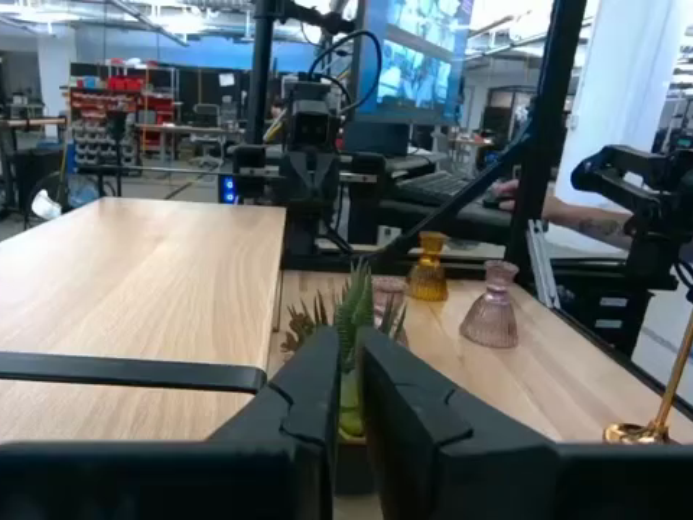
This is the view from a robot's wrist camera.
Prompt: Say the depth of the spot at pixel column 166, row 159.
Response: 357.8cm.

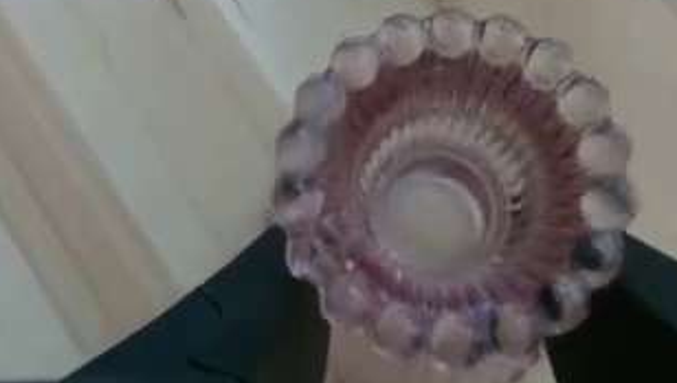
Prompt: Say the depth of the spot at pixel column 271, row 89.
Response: 17.3cm.

